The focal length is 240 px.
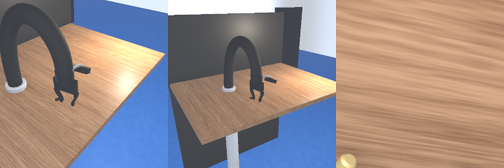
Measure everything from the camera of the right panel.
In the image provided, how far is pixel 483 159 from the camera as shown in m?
0.12

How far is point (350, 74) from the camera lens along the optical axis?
102 millimetres

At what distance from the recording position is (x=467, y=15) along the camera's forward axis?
89mm

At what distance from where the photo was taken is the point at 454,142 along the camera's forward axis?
117 mm

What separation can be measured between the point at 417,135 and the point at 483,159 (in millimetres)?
37

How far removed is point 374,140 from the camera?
0.386 feet

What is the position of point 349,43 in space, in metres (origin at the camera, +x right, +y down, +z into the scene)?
(-0.027, -0.016, 0.096)

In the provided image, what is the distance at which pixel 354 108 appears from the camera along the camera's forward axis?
0.359 ft

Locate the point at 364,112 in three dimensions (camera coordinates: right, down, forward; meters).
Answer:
(-0.025, 0.013, 0.110)

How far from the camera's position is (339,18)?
92mm

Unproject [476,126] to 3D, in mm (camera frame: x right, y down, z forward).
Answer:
(27, 20, 112)

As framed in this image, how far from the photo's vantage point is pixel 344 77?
10.3cm

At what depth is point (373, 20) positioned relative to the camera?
0.300 ft
